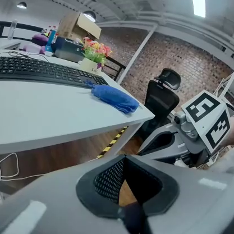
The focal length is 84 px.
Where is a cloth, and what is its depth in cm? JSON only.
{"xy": [114, 97], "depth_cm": 26.6}
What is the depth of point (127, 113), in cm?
29.4
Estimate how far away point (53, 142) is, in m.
0.106
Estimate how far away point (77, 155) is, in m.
0.746
